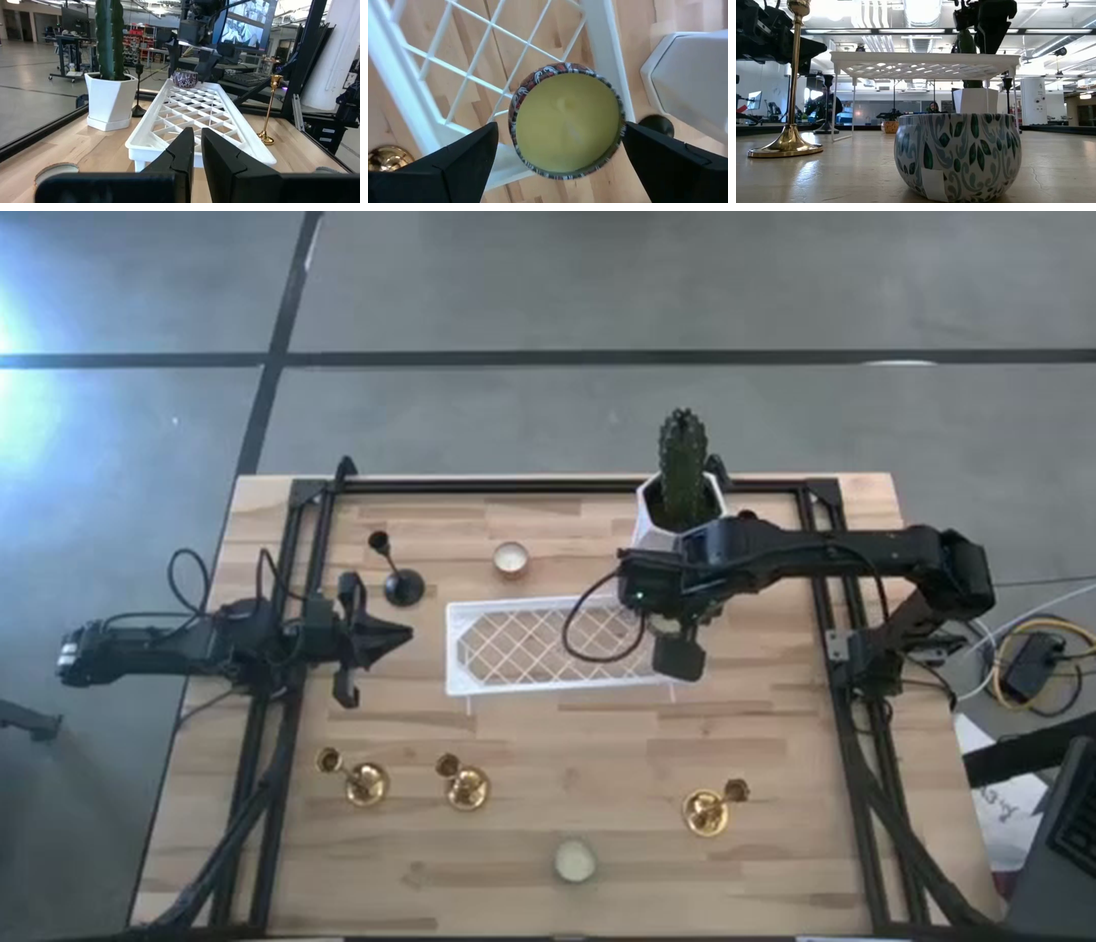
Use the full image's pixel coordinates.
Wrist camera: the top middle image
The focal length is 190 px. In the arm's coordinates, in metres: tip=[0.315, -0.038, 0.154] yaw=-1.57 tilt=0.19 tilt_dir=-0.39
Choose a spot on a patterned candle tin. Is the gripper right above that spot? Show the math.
Patterned candle tin: at (566, 122)
Spot straight below the gripper: (565, 132)
Error right in the image ≈ 0.000 m
Error up in the image ≈ 0.007 m
Image right, in the arm's axes = (cos(yaw), sin(yaw)) = (cos(-1.57), sin(-1.57)) = (0.001, -1.000)
Image up, in the arm's axes = (-sin(yaw), cos(yaw)) = (1.000, 0.001)
Move = error right * image right + error up * image up = 0.000 * (0.001, -1.000) + 0.007 * (1.000, 0.001) = (0.007, 0.000) m
Goal = tip + move = (0.315, -0.038) + (0.007, 0.000) = (0.322, -0.038) m
Length of the move = sqrt(0.007^2 + 0.000^2) = 0.007 m
Lined up (within 0.02 m)? 0.007 < 0.02, so yes
